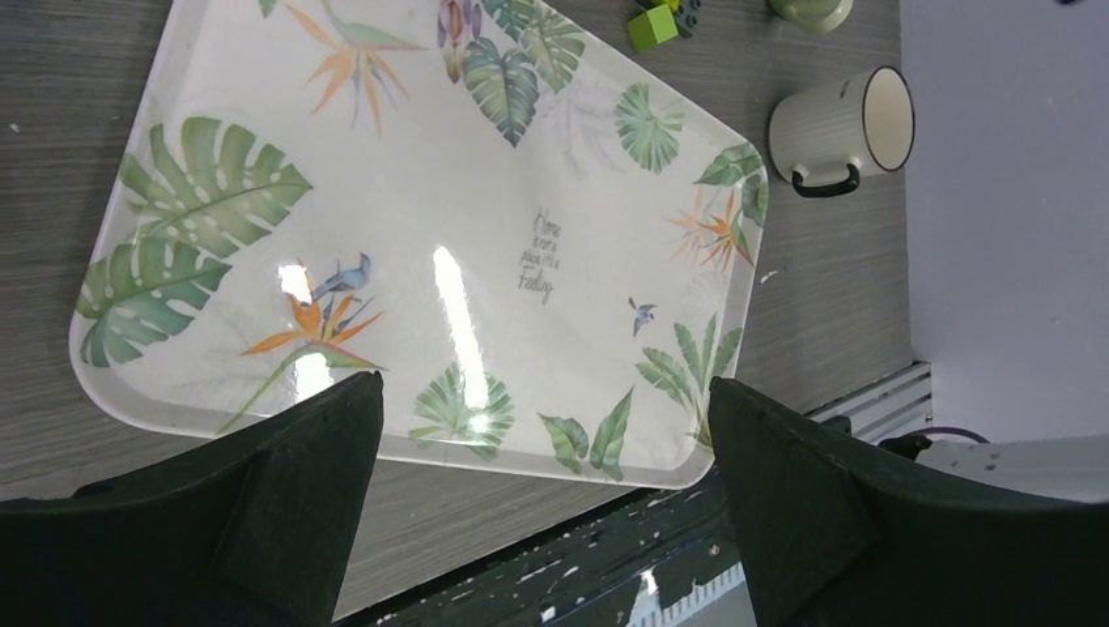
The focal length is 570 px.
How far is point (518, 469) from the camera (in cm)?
38.0
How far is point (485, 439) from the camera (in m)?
0.38
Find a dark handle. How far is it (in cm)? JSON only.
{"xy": [841, 188], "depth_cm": 47.2}
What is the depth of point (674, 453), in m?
0.48
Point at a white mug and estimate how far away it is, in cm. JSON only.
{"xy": [845, 123], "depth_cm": 47.0}
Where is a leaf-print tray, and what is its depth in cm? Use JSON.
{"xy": [429, 201], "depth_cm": 34.8}
